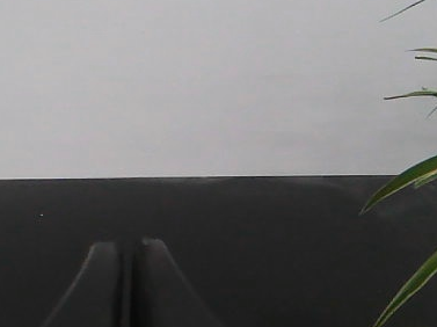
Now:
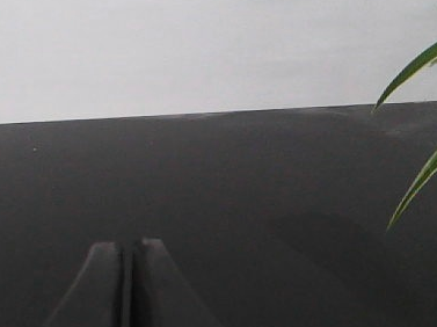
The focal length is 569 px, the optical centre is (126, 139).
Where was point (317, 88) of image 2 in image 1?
[314, 157]
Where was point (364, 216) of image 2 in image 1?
[348, 317]
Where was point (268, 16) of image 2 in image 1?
[269, 89]
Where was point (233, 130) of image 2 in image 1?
[231, 201]
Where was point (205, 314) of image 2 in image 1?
on the gripper
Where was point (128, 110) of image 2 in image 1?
[132, 171]
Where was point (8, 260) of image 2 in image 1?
out of view
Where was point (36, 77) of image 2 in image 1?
[45, 137]
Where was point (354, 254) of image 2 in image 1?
out of view
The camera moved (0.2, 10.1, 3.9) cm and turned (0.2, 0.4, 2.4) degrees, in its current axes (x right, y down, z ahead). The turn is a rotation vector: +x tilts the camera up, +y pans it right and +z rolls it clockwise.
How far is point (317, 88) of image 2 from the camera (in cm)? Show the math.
In image 1: (314, 157)
Lens distortion: small
With the camera's turn undone = (314, 157) rotated by (-0.2, -0.4, -2.4) degrees = (310, 151)
Shift in y = 151 - 88 = 63 px
Pixels from centre = 151 - 139 = 12 px
Depth = (focal length · move down - pixels from centre · move ahead) / shift = (569 · 10.1 - 12 · 3.9) / 63 = (5746.9 - 46.8) / 63 = 5700.1 / 63 = 90.5 cm
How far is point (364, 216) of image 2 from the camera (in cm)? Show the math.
In image 1: (348, 317)
Lens distortion: small
With the camera's turn undone = (348, 317) rotated by (-0.2, -0.4, -2.4) degrees = (351, 309)
Shift in y = 309 - 216 = 93 px
Pixels from centre = 309 - 139 = 170 px
Depth = (focal length · move down - pixels from centre · move ahead) / shift = (569 · 10.1 - 170 · 3.9) / 93 = (5746.9 - 663) / 93 = 5083.9 / 93 = 54.7 cm
